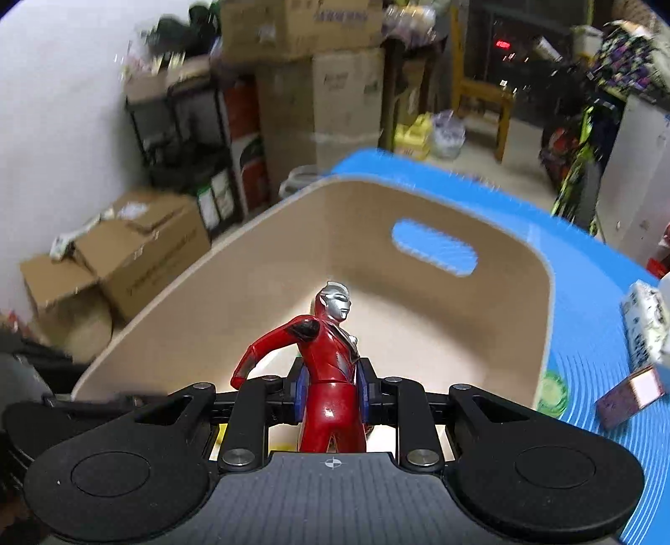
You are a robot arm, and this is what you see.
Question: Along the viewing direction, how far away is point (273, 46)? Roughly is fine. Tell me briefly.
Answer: It's about 0.60m away.

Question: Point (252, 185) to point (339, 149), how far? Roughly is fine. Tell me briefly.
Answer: That's roughly 0.37m.

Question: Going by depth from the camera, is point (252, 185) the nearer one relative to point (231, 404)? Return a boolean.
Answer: false

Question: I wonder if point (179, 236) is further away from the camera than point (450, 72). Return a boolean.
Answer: false

